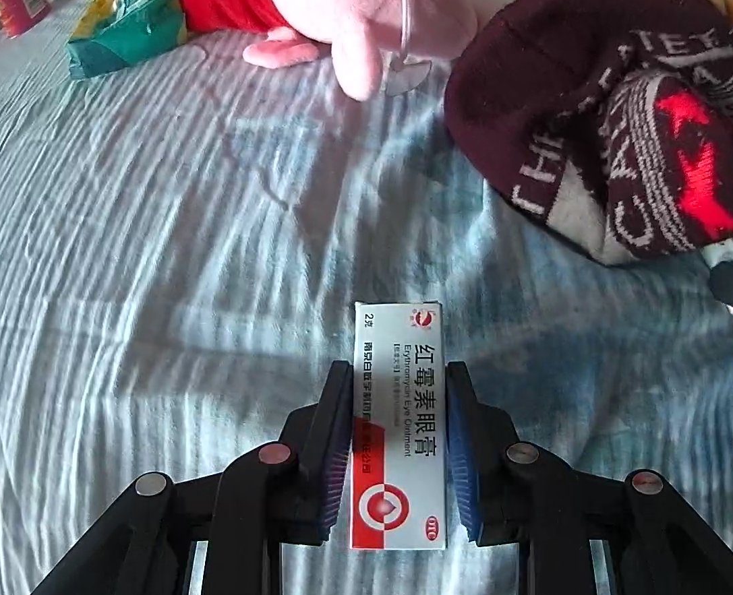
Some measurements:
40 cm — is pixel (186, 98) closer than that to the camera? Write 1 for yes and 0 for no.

1

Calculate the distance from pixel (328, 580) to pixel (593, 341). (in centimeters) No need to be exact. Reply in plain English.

Roughly 13 cm.

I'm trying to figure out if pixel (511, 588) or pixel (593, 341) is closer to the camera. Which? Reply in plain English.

Pixel (511, 588) is nearer the lens.

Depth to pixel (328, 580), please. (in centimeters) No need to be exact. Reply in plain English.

Estimated at 12 cm.

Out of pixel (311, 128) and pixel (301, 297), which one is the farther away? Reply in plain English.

Pixel (311, 128) is further away.

